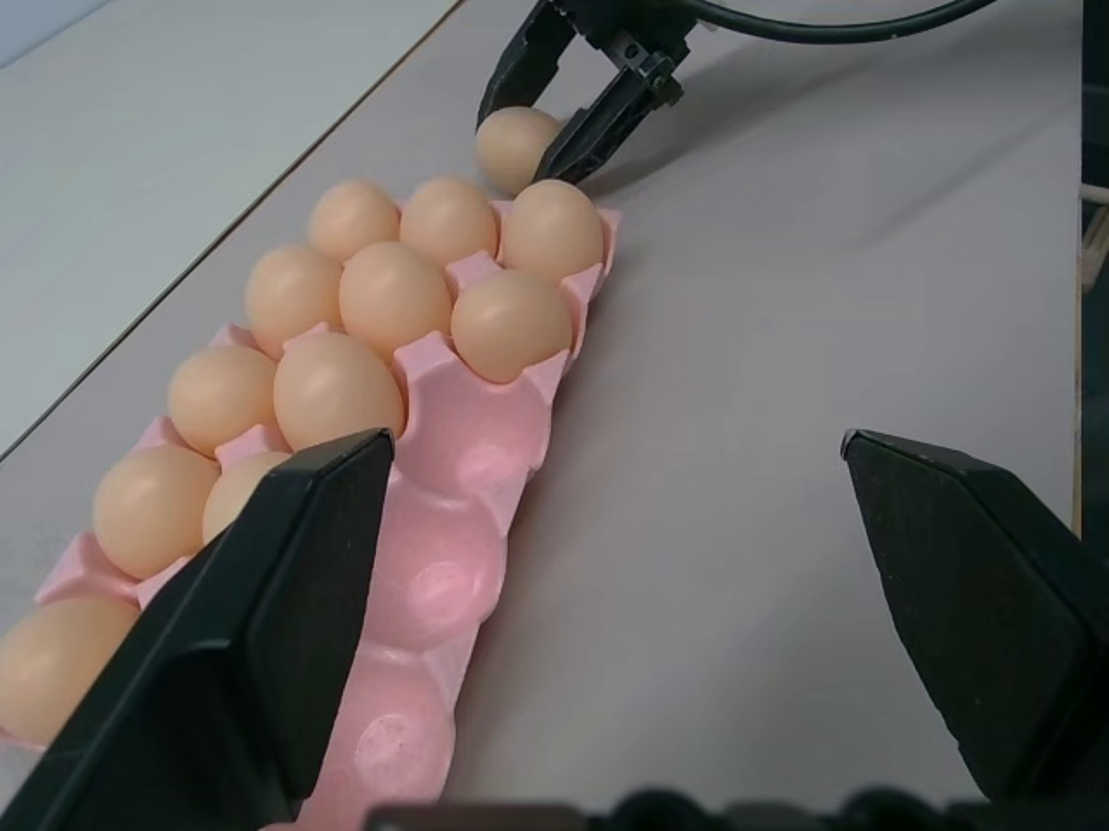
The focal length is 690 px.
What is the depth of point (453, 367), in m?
0.217
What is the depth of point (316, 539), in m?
0.071
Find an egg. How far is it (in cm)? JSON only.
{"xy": [148, 506], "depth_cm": 19.1}
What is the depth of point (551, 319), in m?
0.215
